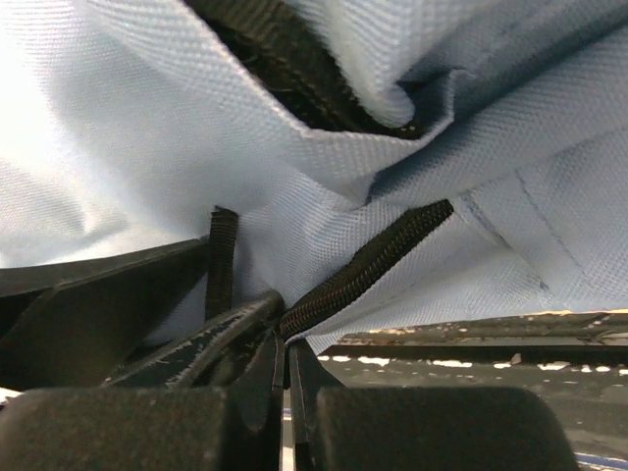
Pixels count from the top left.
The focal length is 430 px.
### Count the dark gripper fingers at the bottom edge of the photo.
There are two gripper fingers.

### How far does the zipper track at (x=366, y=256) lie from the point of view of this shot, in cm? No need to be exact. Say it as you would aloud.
twelve centimetres

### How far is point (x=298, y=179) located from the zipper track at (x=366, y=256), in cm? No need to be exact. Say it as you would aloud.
three centimetres

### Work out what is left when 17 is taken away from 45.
Taking 17 away from 45 leaves 28.

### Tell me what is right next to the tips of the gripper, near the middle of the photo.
The lower end of a black zipper is right next to the gripper's tips.

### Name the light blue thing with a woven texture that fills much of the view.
It is fabric, which looks like part of a bag.

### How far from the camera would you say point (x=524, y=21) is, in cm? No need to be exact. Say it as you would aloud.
eight centimetres

